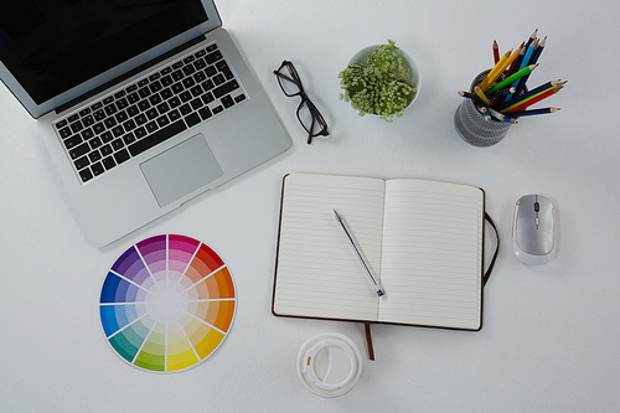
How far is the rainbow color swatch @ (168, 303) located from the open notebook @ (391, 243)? Straight line: 33.5 cm.
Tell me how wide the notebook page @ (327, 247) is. Something like 14.7 cm.
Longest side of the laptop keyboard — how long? It's 27.4 cm long.
